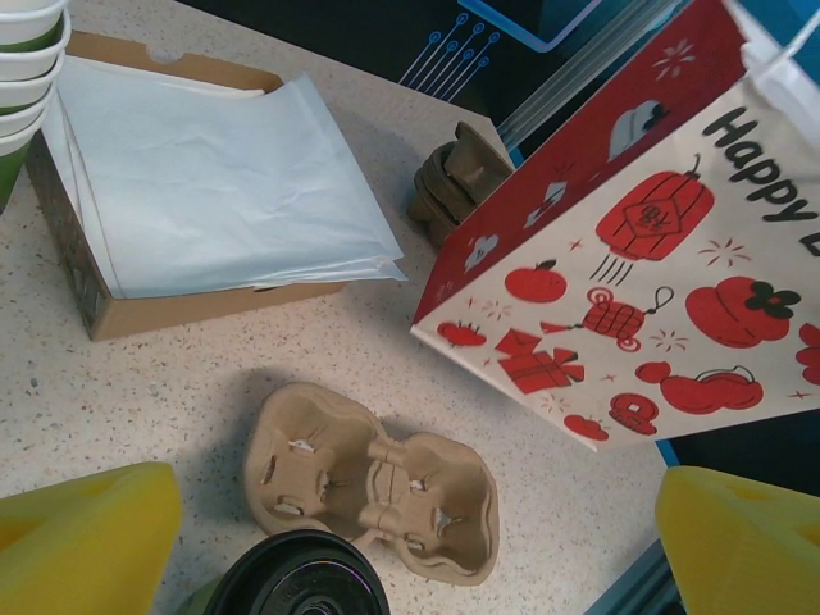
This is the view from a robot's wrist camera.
Which arrow key, right or left, moves a cursor on this image from the green paper cup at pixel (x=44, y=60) toward the black lid? Right.
If you slide a card upward over the picture from the bottom, which of the green paper cup or the black lid disappears sooner? The black lid.
Would pushing the green paper cup away from the black lid send it rightward in this image? No.
If each object's y is its pixel distance from the top edge of the image, which is nearer zero, the black lid or the green paper cup? The green paper cup.
